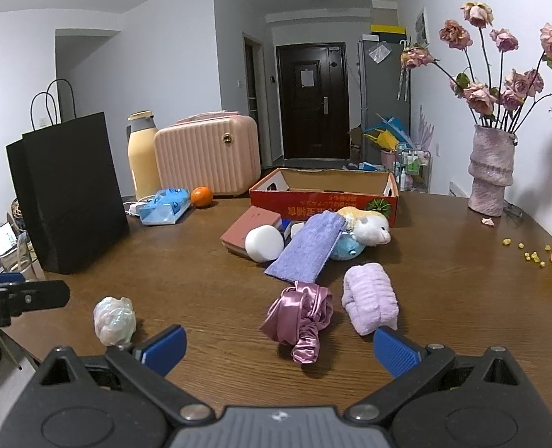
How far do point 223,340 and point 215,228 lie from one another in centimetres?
35.0

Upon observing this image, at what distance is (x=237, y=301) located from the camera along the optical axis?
1.332 ft

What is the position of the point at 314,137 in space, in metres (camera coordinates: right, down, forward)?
(0.672, -1.550, 4.947)

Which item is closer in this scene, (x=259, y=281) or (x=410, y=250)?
(x=259, y=281)

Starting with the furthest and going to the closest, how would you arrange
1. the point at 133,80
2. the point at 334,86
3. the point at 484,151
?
the point at 334,86, the point at 133,80, the point at 484,151

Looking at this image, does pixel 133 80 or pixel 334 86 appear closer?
pixel 133 80

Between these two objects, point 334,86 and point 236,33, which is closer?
point 236,33

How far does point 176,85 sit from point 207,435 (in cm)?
345.0

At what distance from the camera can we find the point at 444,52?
4.616ft

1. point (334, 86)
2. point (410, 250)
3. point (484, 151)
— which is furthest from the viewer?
point (334, 86)

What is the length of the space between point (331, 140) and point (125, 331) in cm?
499.8

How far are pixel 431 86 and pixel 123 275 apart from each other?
7.777 ft

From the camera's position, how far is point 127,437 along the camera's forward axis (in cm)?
3.8

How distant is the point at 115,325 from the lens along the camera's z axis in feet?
1.02

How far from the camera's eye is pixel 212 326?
0.36 meters

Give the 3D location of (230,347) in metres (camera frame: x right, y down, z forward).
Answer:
(-0.055, 0.147, 0.321)

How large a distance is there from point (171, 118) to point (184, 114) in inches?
7.09

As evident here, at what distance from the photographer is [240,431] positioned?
45mm

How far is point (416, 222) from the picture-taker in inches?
24.01

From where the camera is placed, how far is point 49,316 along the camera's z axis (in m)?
0.38

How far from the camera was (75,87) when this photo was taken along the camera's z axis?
3134 mm

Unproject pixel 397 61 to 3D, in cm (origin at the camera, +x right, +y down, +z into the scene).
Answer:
(129.7, -183.9, 259.7)

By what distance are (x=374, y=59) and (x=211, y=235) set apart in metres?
3.01
